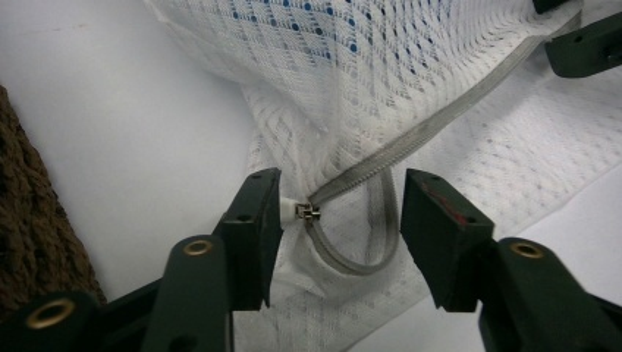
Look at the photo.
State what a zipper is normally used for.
It is used to open and close a bag, garment or other fabric item.
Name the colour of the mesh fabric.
The mesh fabric is white.
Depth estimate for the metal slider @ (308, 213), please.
The depth is 104 millimeters.
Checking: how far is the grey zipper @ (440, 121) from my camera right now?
Depth: 132 millimeters.
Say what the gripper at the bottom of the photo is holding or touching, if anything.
Its left finger appears to be touching the small white pull beside the metal zipper slider.
